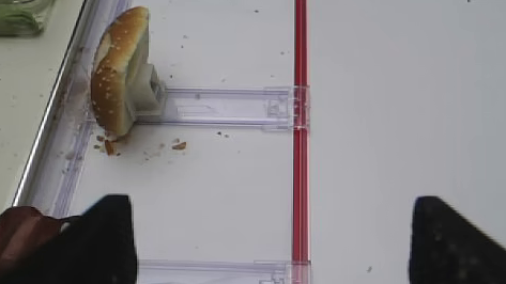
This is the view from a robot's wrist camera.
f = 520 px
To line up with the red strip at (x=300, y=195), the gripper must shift right.
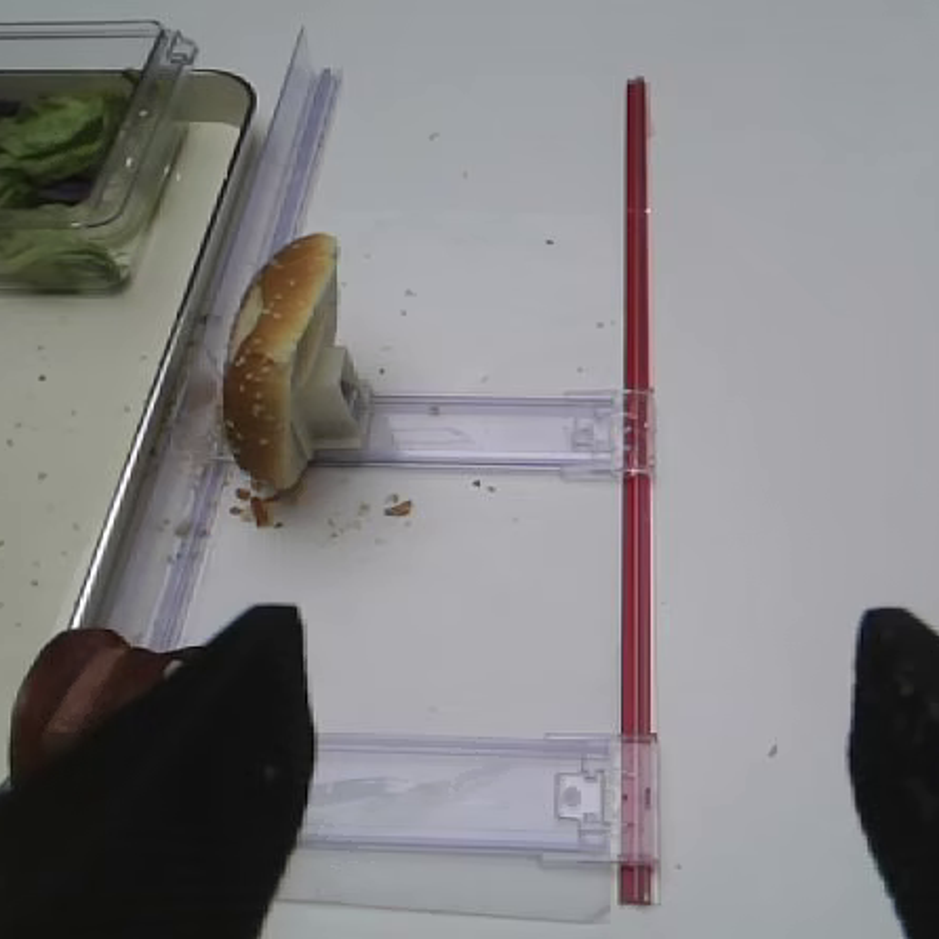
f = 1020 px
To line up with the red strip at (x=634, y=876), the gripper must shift right.
